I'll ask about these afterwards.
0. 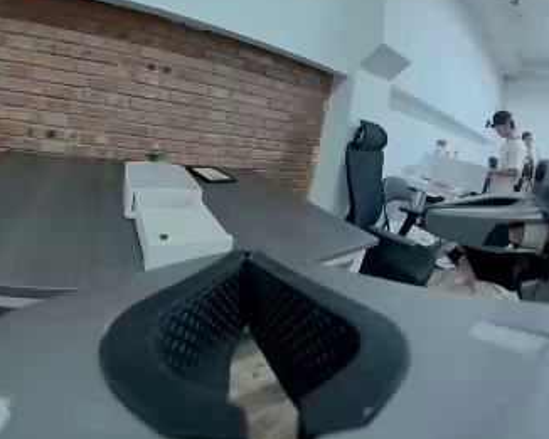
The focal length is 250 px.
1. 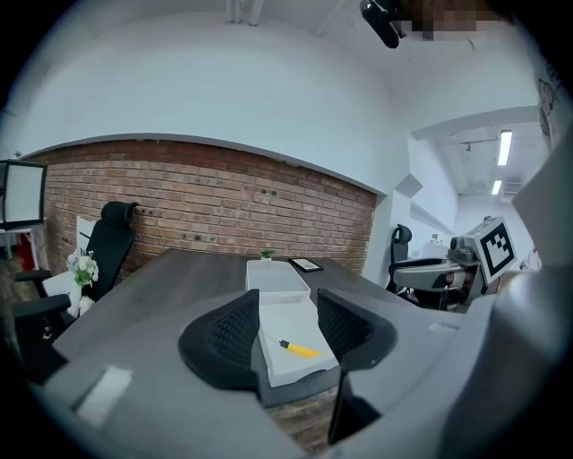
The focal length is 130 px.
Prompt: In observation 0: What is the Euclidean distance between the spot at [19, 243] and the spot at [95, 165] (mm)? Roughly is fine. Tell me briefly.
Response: Just about 577 millimetres.

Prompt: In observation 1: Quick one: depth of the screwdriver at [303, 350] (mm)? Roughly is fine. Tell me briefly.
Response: Approximately 239 millimetres.

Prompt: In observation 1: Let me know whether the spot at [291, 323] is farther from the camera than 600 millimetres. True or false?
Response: False.

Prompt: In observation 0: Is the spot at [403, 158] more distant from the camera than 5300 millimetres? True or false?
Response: False.

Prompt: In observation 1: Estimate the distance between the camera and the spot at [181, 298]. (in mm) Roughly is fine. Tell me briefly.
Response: Roughly 342 millimetres from the viewpoint.

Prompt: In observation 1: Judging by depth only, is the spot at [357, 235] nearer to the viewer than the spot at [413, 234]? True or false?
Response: True.

